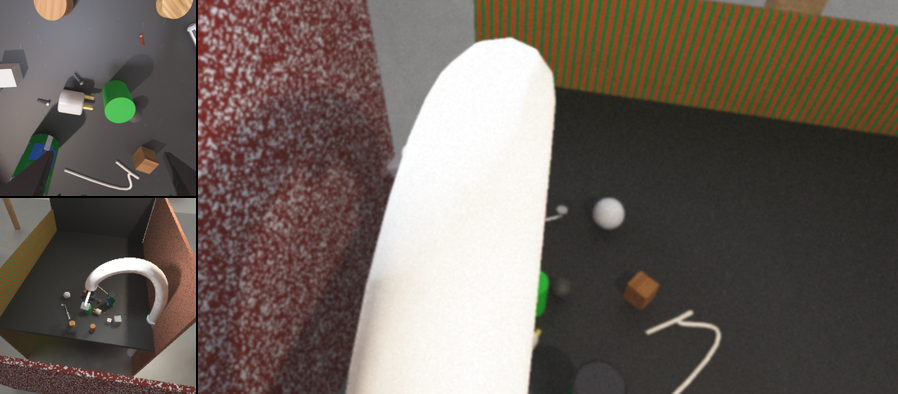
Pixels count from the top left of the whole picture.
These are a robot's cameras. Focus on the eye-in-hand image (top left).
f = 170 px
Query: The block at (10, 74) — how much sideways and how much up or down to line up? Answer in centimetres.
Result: left 14.5; up 2.0
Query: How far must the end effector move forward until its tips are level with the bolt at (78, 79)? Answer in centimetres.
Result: 16.4
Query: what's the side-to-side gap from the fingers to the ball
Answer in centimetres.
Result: right 6.0
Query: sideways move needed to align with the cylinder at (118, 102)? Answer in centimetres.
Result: right 2.0
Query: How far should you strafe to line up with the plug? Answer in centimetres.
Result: left 5.0
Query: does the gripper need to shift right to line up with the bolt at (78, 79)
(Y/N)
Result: N.
